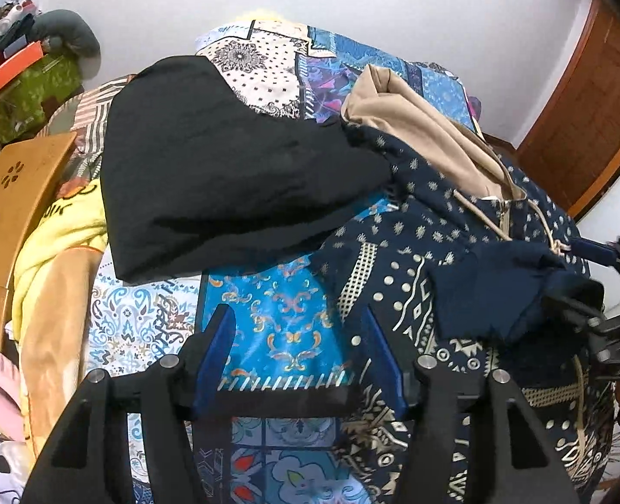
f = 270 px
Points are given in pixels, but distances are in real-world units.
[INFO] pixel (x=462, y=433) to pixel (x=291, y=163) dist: 10.4 inches
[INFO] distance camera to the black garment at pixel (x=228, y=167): 7.9 inches
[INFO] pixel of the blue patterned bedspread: (x=280, y=310)
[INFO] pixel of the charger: not found
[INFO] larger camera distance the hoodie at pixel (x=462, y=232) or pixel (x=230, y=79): pixel (x=230, y=79)
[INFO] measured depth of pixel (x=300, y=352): 9.2 inches
